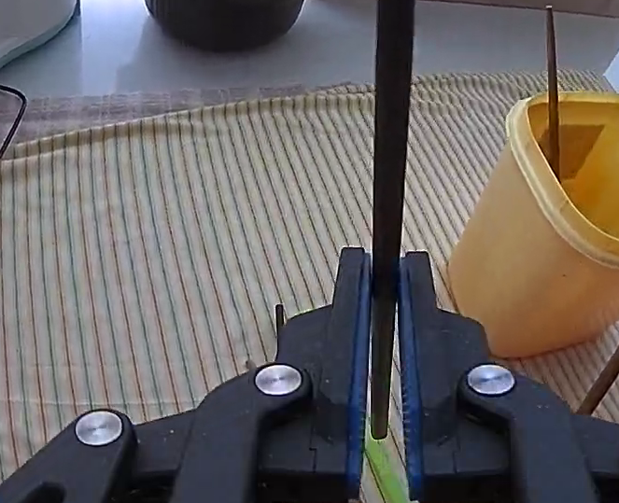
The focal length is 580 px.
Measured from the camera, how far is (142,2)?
494 millimetres

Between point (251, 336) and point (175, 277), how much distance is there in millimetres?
59

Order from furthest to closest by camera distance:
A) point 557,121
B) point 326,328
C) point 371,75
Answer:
point 371,75 > point 557,121 > point 326,328

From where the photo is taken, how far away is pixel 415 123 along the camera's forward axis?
46.8 centimetres

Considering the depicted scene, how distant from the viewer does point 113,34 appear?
0.460m

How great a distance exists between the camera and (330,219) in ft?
1.302

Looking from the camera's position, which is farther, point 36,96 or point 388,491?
point 36,96

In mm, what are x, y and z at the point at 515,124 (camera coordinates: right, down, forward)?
(106, -63, 276)

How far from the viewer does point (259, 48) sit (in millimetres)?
489

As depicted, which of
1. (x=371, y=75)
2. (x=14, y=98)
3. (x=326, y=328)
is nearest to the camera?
(x=326, y=328)

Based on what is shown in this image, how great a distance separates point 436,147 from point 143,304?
0.870 feet

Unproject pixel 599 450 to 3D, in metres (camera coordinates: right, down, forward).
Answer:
(0.039, 0.030, 0.071)

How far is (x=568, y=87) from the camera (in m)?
0.550

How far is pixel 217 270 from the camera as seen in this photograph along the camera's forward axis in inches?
14.14

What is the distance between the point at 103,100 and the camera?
414 mm

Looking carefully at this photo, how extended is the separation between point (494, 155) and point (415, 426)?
42.5 centimetres

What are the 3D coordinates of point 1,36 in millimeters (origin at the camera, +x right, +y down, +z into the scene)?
(-240, -147, 370)

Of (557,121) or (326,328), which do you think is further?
(557,121)

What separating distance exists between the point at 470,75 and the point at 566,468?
1.673ft

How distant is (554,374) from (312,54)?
1.122 ft

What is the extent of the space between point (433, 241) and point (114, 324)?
223 millimetres

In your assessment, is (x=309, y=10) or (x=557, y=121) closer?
(x=557, y=121)

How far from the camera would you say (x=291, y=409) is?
0.270 feet
